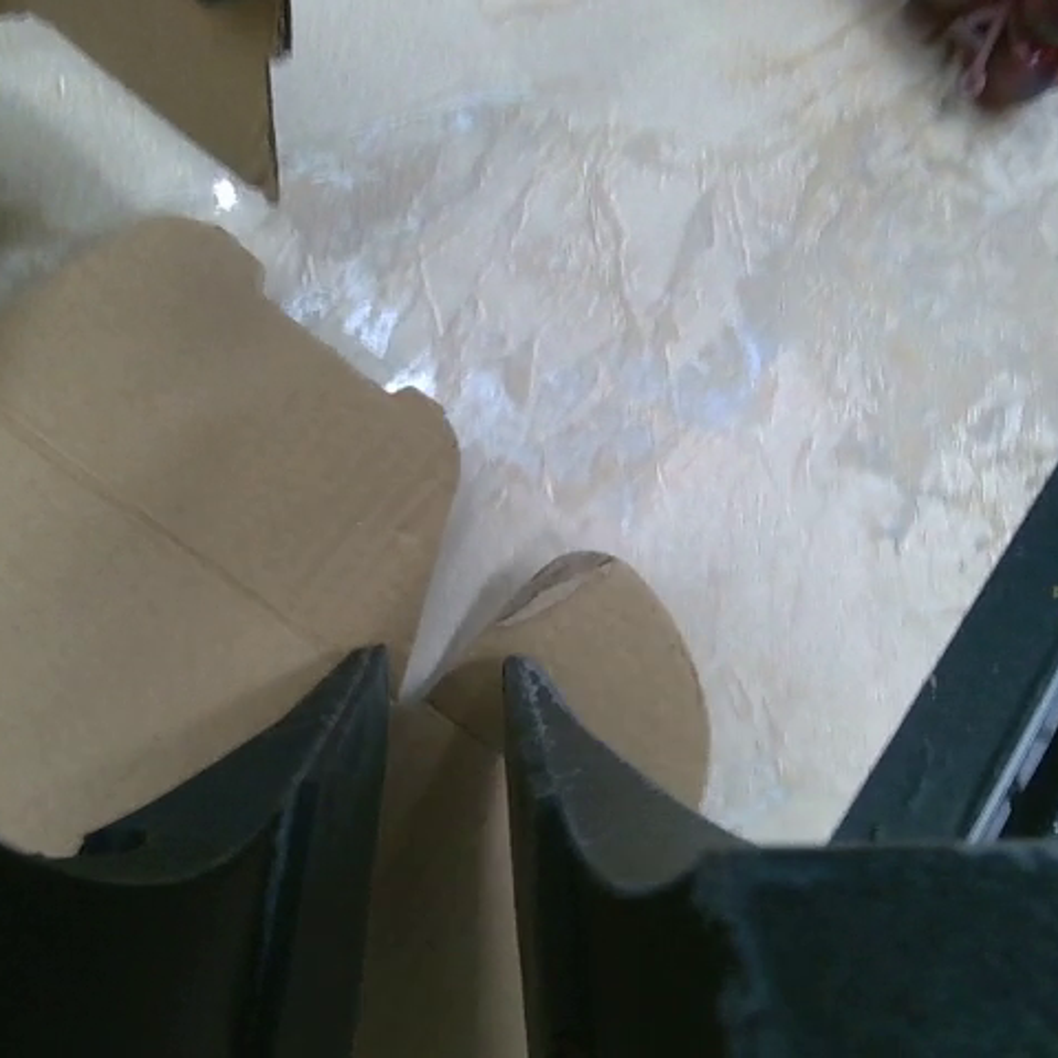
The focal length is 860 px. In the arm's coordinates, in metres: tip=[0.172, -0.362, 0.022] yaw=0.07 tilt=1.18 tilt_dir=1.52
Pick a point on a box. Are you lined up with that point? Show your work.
Box: at (84, 530)
Going straight down, the gripper lands at: (438, 682)
Error right in the image ~ -0.061 m
Error up in the image ~ 0.022 m
Image right, in the arm's axes = (cos(yaw), sin(yaw)) = (cos(0.07), sin(0.07)) = (0.998, 0.070)
Image up, in the arm's axes = (-sin(yaw), cos(yaw)) = (-0.070, 0.998)
Move = error right * image right + error up * image up = -0.061 * (0.998, 0.070) + 0.022 * (-0.070, 0.998) = (-0.062, 0.018) m
Goal = tip + move = (0.172, -0.362) + (-0.062, 0.018) = (0.110, -0.344) m
Length of the move = sqrt((-0.062)**2 + 0.018**2) = 0.065 m
Lined up (within 0.02 m)? 0.065 >= 0.02, so no
